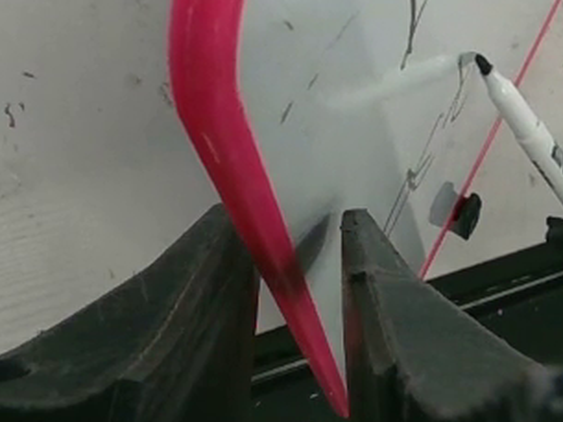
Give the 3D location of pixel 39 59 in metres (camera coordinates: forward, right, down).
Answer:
(0.294, -0.089, -0.056)

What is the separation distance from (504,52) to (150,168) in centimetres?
20.6

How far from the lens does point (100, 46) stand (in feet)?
1.00

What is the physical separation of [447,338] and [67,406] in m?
0.05

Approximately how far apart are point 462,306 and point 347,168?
0.959 feet

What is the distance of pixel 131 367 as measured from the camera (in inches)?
3.01

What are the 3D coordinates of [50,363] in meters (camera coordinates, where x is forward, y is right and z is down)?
(0.077, -0.021, 0.014)

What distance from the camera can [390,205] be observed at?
19.6 cm

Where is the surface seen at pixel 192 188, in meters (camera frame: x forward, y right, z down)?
(0.333, -0.036, -0.010)

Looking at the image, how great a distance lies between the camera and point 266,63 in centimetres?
9.9

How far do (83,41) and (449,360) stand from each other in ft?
0.83

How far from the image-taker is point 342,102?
0.433 ft

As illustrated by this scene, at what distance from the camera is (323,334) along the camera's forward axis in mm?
159

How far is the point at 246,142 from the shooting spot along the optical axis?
0.302ft

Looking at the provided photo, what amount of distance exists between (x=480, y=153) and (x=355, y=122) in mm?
278

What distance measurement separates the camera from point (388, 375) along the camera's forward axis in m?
0.07

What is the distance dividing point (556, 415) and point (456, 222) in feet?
1.24

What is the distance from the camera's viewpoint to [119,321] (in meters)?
0.09

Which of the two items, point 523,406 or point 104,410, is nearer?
point 523,406
